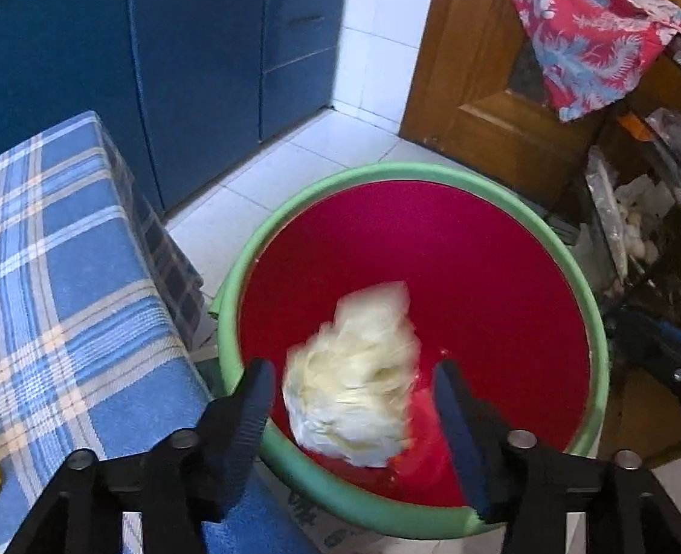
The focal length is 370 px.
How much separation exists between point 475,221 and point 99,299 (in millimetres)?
269

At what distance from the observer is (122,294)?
16.6 centimetres

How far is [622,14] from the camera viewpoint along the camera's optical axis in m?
0.454

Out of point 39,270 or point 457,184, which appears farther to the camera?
point 457,184

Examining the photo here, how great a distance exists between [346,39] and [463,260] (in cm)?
113.4

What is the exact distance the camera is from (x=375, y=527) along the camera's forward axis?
0.415 ft

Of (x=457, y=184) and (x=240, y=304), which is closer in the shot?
(x=240, y=304)

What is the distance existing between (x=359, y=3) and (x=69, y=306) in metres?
1.246

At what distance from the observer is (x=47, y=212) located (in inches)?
7.54

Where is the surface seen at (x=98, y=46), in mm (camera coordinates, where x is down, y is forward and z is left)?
(-401, 460, 435)

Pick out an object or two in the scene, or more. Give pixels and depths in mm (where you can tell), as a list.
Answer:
- pale cream crumpled wad (354,389): 98 mm
- blue plaid cloth (33,279)

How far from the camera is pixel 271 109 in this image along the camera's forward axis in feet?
3.427

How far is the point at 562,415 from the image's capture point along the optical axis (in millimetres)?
202

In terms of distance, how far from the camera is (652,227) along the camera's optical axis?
26.78 inches

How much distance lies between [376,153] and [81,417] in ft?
3.908

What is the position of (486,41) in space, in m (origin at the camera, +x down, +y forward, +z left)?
(-0.680, 0.861, -0.416)

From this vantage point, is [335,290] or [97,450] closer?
[97,450]

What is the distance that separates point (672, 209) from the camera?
65.0cm
